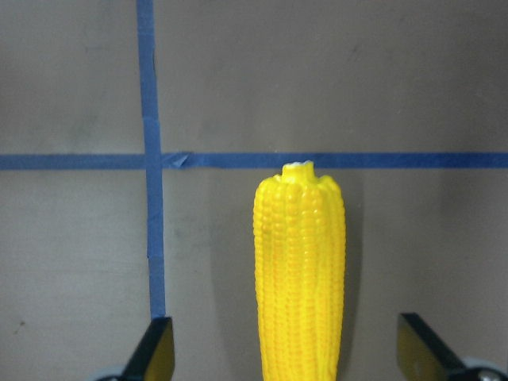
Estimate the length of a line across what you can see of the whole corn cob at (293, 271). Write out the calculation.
Real size ≈ 4.9 cm
Edge pixels: (255, 271), (344, 271)
Apparent size = 344 − 255 = 89 px
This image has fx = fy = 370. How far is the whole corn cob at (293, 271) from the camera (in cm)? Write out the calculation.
Distance from the camera = focal length × real size ÷ apparent size = 370 × 4.9 ÷ 89 = 20.4 cm
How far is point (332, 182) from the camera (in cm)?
20.0
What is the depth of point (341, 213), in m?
0.197
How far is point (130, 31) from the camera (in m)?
0.218
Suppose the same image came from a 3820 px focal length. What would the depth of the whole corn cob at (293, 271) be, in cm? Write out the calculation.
Distance from the camera = focal length × real size ÷ apparent size = 3820 × 4.9 ÷ 89 = 210.3 cm
